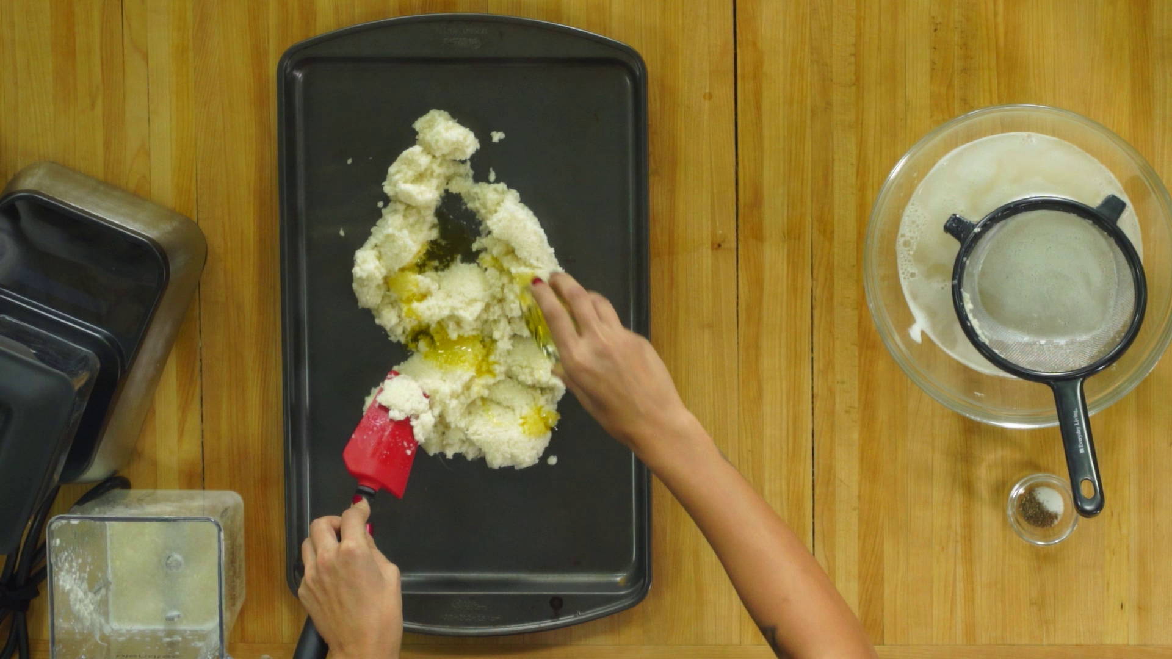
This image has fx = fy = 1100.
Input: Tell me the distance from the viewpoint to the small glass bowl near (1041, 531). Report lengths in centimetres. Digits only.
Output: 81.6
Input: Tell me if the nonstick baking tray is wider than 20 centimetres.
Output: yep
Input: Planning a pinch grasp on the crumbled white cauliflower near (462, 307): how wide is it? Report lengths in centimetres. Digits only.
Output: 13.1
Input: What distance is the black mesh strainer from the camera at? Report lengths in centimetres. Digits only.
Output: 74.4
